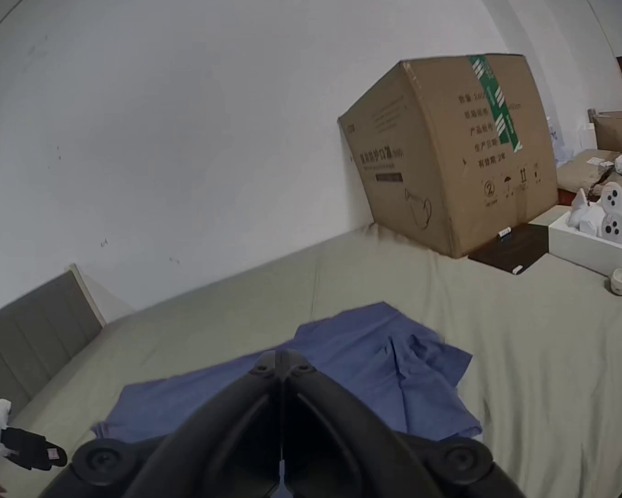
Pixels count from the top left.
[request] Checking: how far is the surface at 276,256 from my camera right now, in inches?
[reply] Approx. 45.4 in.
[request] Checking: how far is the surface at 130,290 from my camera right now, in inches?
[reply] Approx. 42.3 in.
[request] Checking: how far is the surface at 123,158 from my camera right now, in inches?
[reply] Approx. 36.5 in.
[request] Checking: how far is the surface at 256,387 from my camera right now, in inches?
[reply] Approx. 3.1 in.
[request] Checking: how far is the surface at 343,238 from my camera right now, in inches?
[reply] Approx. 42.6 in.
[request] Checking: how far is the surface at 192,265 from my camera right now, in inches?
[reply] Approx. 43.2 in.
